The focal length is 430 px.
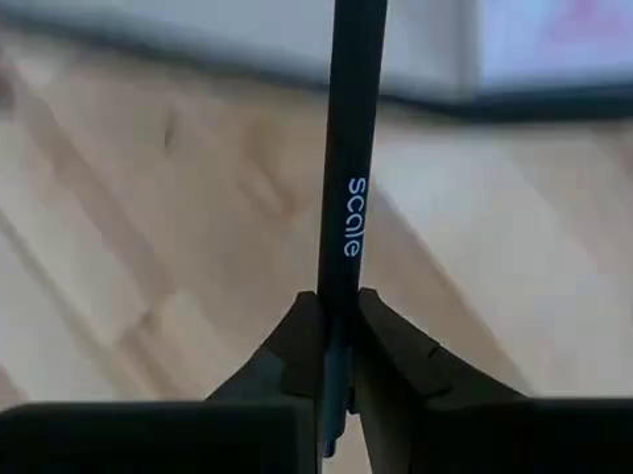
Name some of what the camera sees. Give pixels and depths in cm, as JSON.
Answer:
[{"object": "thin black pen", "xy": [344, 198], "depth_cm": 9.1}]

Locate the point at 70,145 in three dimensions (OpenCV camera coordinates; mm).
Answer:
(-103, -39, 175)

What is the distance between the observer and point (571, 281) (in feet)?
0.547

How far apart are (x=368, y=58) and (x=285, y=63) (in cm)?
9.6

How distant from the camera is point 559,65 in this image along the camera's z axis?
162mm

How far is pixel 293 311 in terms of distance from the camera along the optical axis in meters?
0.091

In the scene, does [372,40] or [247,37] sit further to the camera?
[247,37]

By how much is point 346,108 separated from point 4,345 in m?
0.188

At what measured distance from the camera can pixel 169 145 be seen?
0.567 feet

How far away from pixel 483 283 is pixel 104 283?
0.507ft

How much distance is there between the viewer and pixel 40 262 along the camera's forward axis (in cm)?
17.9

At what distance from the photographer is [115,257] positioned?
17.7cm

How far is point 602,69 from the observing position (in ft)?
0.531

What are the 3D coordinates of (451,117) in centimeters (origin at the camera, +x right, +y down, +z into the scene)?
(5.1, -4.6, 16.6)

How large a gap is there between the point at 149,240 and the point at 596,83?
183 millimetres

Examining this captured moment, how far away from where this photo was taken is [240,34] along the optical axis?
169mm

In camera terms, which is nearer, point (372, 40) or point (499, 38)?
point (372, 40)
